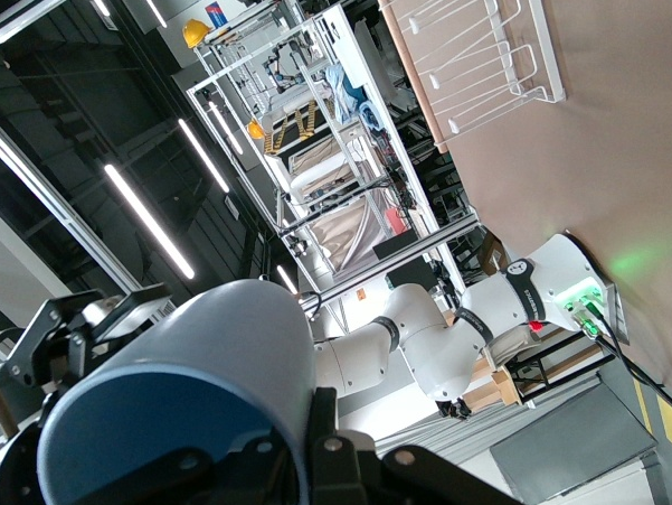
Compared with the spot at (264,497), the spot at (83,319) is farther from the lens by 23.6 centimeters.
The distance between the lens and the spot at (252,320) is 14.4 centimeters.
Ranking the spot at (351,482) and the spot at (635,6) by depth, the farther comes out as the spot at (635,6).
The distance of the spot at (351,482) from the spot at (83,319) is about 30.3 centimeters.
Looking through the camera, the spot at (479,291) is about 83.5 centimeters away.
Judging by eye, the spot at (39,179) is 126.3 centimeters from the camera.
